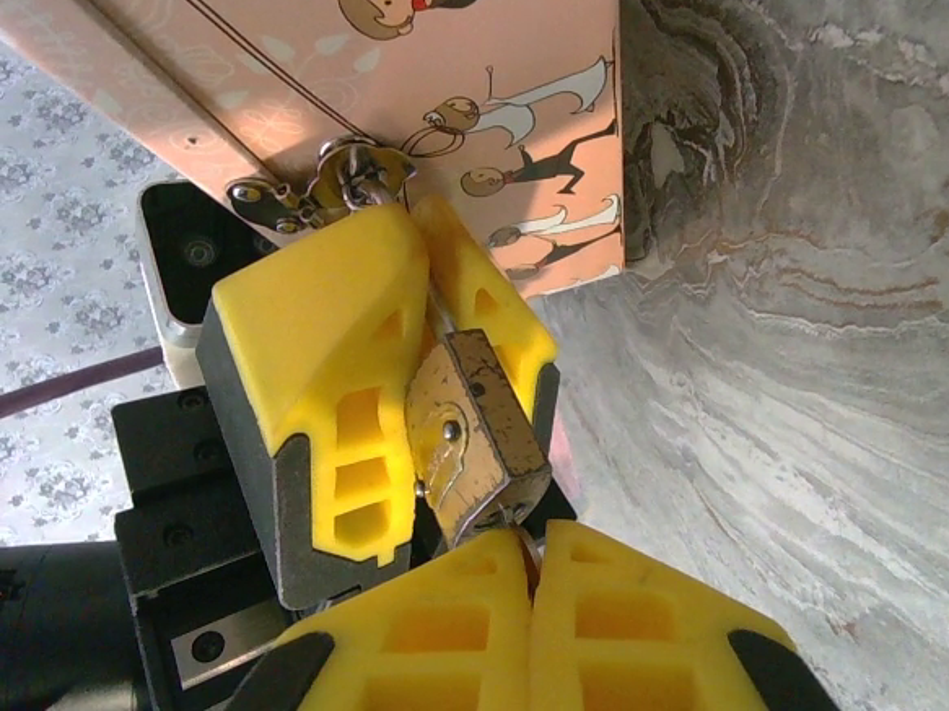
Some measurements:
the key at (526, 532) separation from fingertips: 0.7 cm.
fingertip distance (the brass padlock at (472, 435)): 2.1 cm.
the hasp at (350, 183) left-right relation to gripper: Left.
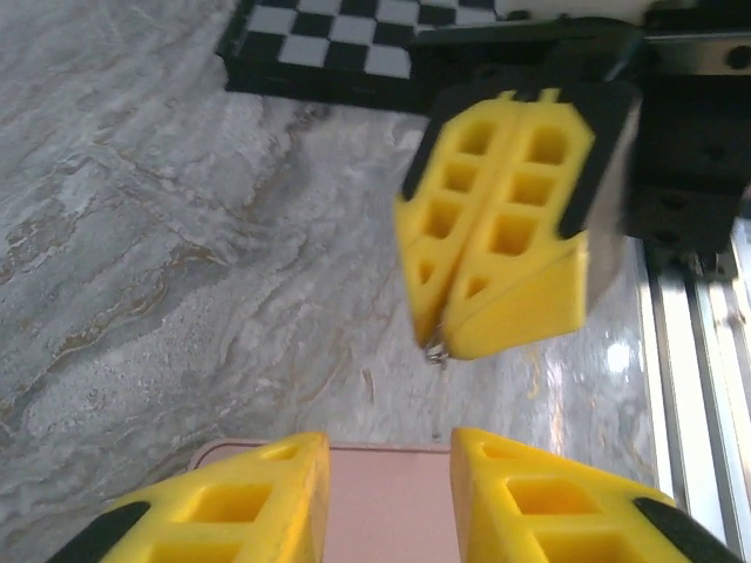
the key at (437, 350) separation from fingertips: 3.7 cm.
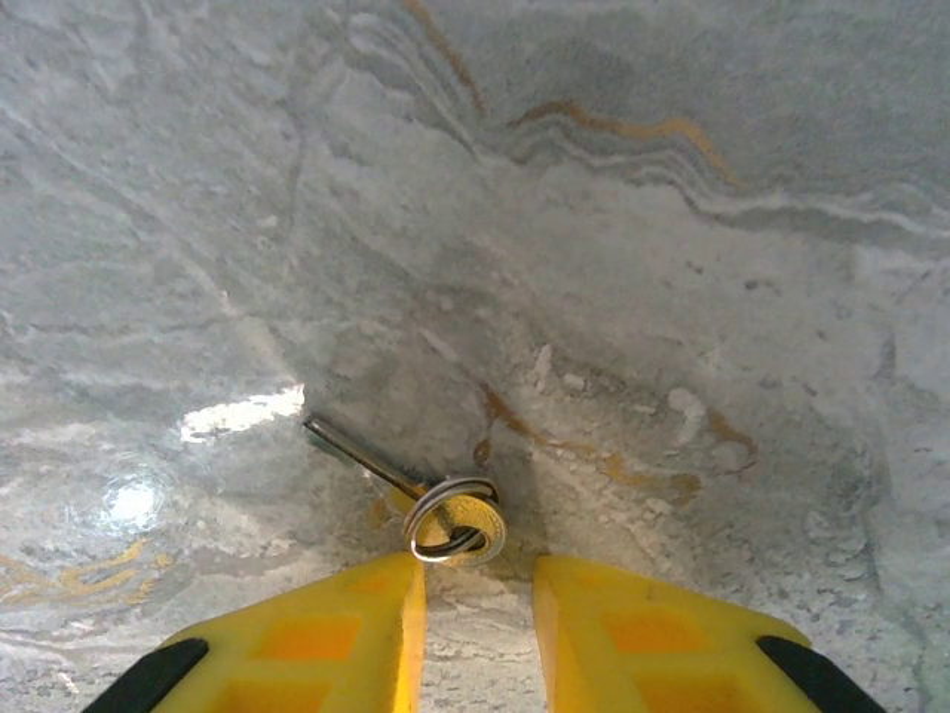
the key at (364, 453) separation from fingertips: 2.9 cm.
